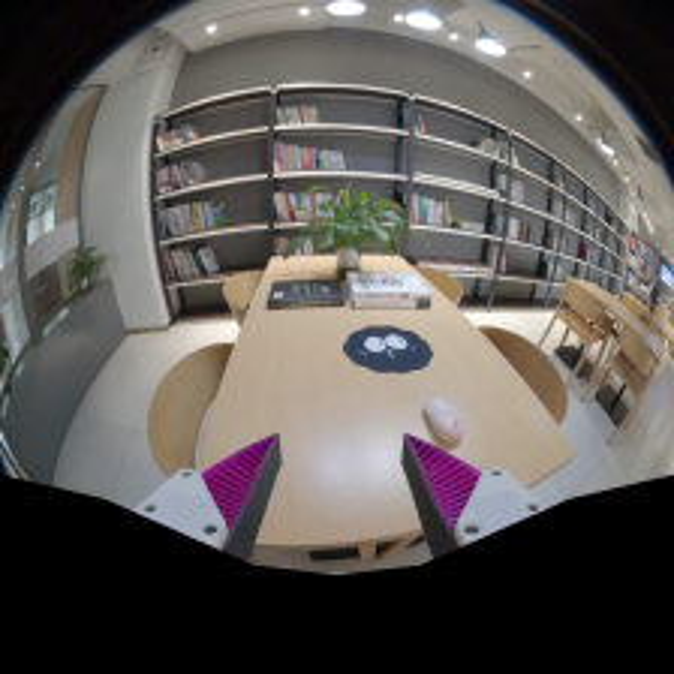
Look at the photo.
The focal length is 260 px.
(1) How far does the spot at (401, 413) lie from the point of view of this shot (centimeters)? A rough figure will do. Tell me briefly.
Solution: Seen from the camera, the spot at (401, 413) lies at a depth of 47cm.
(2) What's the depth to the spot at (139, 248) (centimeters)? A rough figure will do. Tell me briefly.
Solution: Relative to the camera, the spot at (139, 248) sits at a depth of 174cm.
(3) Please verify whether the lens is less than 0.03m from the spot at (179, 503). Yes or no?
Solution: No.
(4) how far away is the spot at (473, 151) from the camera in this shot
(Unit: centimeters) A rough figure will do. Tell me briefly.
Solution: Measured from the camera, the spot at (473, 151) is 168cm away.
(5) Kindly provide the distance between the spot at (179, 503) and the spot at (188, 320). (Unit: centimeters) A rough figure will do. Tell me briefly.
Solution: A string stretched from the spot at (179, 503) to the spot at (188, 320) would measure 270cm.
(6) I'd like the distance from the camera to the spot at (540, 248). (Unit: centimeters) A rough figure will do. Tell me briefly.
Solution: In this image, the depth of the spot at (540, 248) is roughly 224cm.
